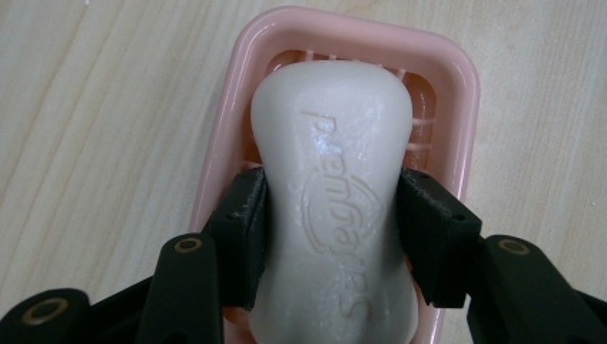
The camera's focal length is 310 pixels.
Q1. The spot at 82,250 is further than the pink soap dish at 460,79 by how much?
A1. ~1.1 in

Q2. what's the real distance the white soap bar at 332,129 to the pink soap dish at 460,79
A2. ~2.3 in

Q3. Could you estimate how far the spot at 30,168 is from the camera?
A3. ~5.4 in

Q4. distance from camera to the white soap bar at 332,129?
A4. ~3.0 in

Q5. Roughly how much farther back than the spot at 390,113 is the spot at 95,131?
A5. ~2.3 in

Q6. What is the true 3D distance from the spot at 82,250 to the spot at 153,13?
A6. ~4.3 in

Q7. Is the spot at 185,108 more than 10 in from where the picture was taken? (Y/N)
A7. N

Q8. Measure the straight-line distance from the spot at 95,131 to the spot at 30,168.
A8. ~1.3 in

